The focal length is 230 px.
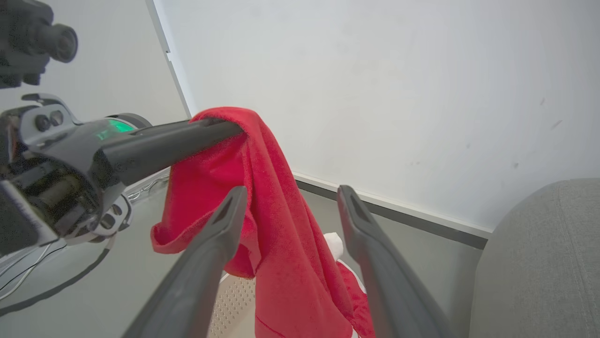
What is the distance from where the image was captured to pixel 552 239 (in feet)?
0.888

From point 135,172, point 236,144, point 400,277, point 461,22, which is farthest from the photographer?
point 461,22

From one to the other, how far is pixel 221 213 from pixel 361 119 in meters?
0.577

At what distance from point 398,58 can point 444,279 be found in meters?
0.523

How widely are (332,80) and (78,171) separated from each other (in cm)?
59.9

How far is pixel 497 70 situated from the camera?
396mm

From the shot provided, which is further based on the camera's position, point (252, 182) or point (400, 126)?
point (400, 126)

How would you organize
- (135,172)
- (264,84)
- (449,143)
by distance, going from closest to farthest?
(135,172) < (449,143) < (264,84)

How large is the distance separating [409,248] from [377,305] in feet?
2.120

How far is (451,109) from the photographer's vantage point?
1.542ft

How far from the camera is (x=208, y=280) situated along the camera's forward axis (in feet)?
0.228

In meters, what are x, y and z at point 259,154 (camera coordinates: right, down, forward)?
(-0.024, -0.020, 0.137)

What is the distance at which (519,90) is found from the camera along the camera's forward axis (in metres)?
0.389

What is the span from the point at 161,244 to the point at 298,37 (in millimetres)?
632

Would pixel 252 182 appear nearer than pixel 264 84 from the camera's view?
Yes

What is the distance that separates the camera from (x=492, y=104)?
42.3 cm

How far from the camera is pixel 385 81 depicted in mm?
524

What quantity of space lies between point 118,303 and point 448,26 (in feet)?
3.017

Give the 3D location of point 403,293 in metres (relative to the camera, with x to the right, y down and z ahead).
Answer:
(0.028, 0.028, 0.060)

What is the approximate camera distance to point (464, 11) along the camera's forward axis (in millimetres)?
384

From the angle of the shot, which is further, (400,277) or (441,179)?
(441,179)

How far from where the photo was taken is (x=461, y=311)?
48.7cm

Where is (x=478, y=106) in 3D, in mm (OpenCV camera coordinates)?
(351, -158, 438)
